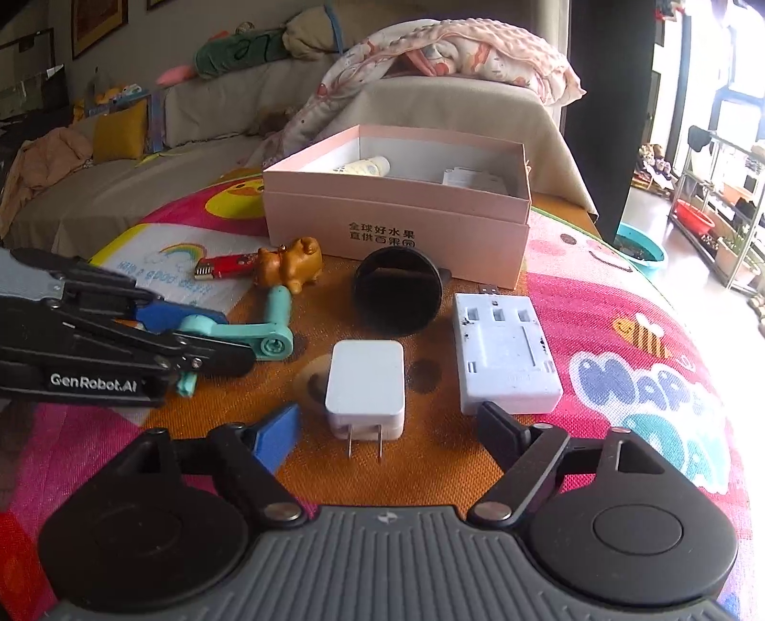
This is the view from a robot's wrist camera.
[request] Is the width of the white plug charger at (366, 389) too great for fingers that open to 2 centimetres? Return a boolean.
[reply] True
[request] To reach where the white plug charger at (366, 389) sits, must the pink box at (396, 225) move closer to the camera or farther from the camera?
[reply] Closer.
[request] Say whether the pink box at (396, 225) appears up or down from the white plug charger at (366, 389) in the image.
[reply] Up.
